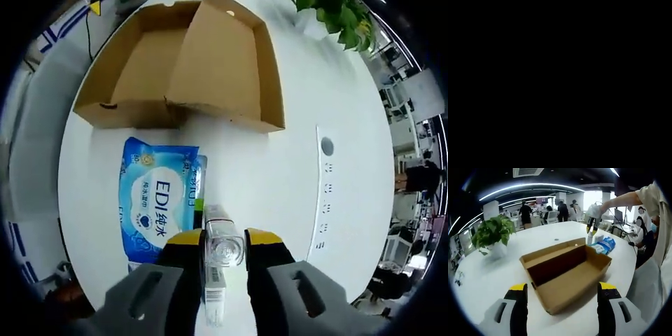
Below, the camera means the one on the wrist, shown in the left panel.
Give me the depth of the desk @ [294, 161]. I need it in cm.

It's about 23.8 cm away.

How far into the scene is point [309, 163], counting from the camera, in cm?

Approximately 24.2 cm.

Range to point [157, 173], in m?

Point [157, 173] sits about 0.170 m away.

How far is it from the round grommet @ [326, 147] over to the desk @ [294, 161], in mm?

97 mm or so.

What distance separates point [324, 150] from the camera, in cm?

About 25.1 cm from the camera.

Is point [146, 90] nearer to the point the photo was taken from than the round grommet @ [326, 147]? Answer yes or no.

Yes.

